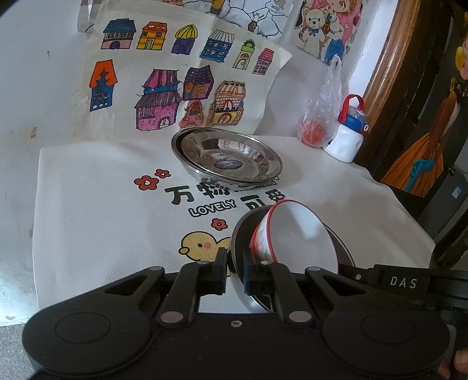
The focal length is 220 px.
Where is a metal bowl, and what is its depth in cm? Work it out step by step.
Position in the image: (233, 156)
Opposite edges: (181, 141), (281, 170)
Size in pixels = sqrt((281 - 181)^2 + (170 - 141)^2) = 104 px
Real size: about 15.4 cm
Depth = focal length * real size / size in pixels = 220 * 15.4 / 104 = 32.6 cm
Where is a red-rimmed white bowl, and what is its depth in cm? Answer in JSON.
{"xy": [291, 236], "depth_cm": 18.8}
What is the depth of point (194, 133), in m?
0.343
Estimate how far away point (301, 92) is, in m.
0.492
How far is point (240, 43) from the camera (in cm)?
31.8
